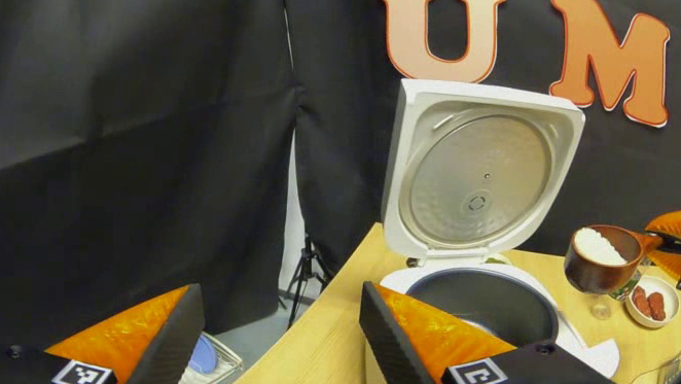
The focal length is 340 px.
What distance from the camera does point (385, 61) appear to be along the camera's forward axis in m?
0.844

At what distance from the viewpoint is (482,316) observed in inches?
16.71

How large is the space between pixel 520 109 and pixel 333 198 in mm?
840

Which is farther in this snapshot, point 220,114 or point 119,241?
point 220,114

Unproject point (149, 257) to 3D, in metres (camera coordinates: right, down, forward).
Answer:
(-0.389, 0.167, 0.591)

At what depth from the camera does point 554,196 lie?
0.368m

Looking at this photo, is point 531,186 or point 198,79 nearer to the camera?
point 531,186

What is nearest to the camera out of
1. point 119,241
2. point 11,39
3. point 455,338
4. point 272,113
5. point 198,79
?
point 455,338

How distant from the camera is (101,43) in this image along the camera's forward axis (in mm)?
369

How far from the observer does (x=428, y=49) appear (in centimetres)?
74.5

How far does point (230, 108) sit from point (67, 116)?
422mm

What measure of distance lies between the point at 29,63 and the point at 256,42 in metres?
0.592

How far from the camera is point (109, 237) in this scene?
19.05 inches

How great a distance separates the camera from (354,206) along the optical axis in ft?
3.660

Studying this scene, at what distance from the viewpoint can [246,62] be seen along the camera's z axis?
2.442 ft

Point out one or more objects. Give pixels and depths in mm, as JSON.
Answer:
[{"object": "open rice cooker", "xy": [478, 298], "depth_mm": 425}]

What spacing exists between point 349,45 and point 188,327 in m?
0.928

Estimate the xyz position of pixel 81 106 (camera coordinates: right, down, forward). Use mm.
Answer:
(-391, -143, 372)
